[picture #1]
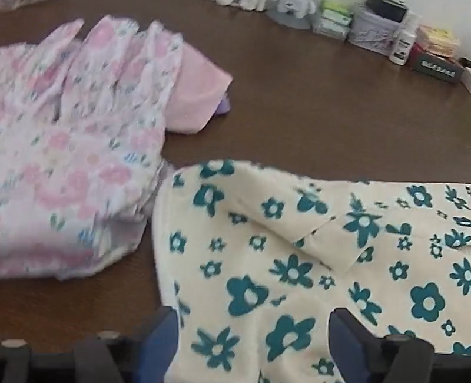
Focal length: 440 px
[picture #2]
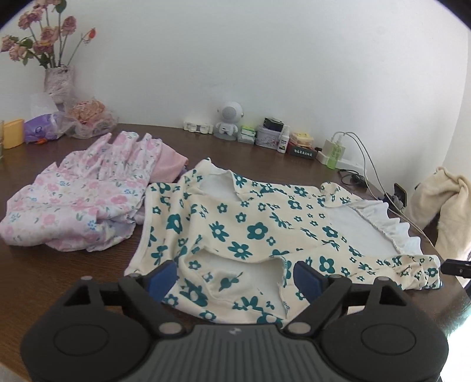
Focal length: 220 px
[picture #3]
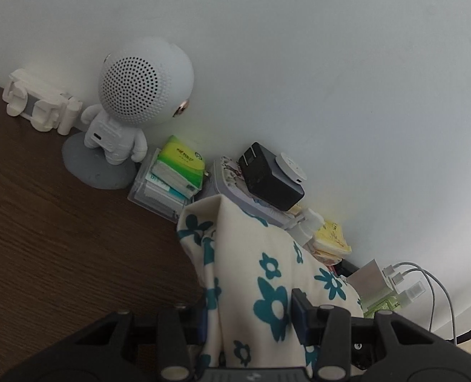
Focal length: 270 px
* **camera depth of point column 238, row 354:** 4.2 inches.
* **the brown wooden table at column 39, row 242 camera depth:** 5.5 inches.
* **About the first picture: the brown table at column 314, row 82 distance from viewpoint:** 21.4 inches.
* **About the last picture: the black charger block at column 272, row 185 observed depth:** 9.9 inches.
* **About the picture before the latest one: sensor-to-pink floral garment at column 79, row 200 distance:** 9.2 inches.
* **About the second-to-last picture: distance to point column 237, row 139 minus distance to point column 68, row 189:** 18.9 inches.
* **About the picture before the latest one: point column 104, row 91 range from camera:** 24.3 inches.
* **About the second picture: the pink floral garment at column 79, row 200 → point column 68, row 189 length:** 1.6 inches.
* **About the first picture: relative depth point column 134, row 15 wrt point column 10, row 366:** 19.9 inches.
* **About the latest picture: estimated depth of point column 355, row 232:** 15.4 inches.
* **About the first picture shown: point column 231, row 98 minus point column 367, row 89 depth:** -4.6 inches.
